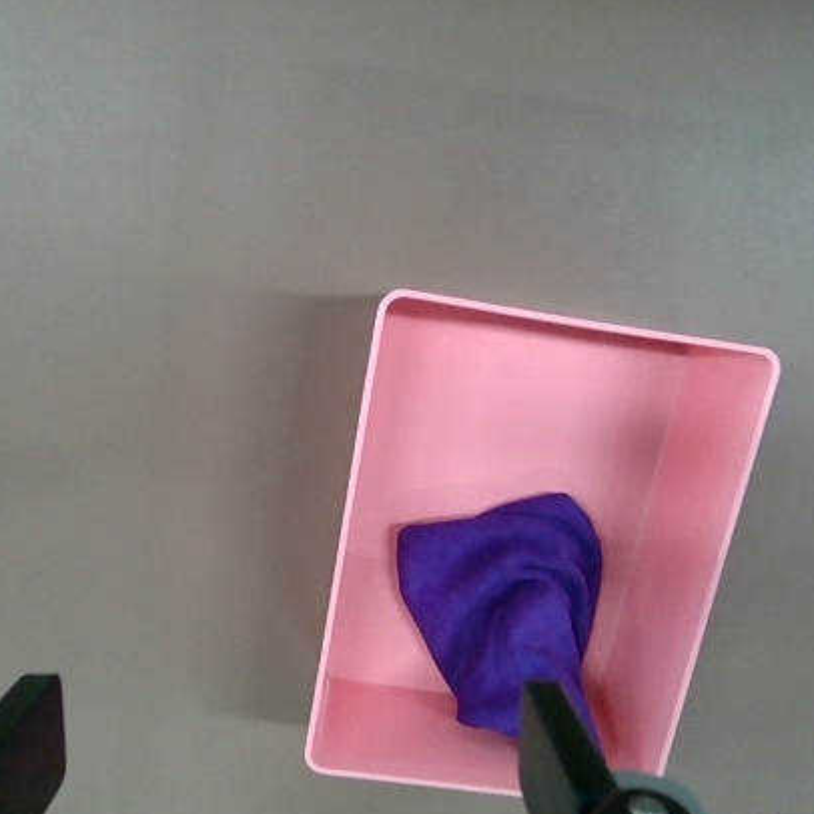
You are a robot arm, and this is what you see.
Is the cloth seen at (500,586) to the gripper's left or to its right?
right
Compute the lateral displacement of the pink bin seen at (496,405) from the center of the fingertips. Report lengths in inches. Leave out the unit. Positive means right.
4.7
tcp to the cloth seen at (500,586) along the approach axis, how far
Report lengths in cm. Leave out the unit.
39.4
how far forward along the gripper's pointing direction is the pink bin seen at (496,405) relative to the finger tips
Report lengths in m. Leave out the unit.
0.399
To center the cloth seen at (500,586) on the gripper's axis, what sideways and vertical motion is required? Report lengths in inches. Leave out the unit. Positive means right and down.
[4.9, 4.5]
